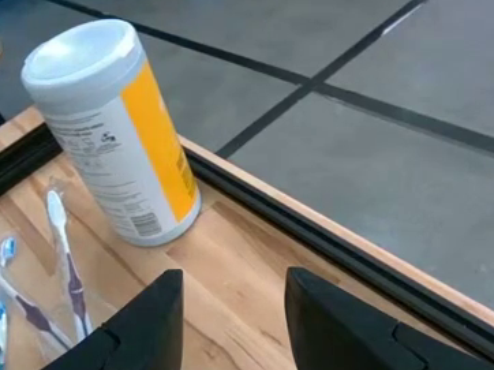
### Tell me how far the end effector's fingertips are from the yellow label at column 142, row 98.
30.0 centimeters

